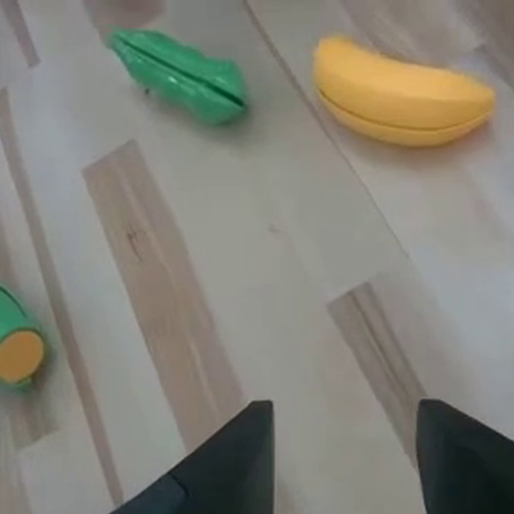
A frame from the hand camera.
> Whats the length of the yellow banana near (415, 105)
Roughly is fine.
around 8cm
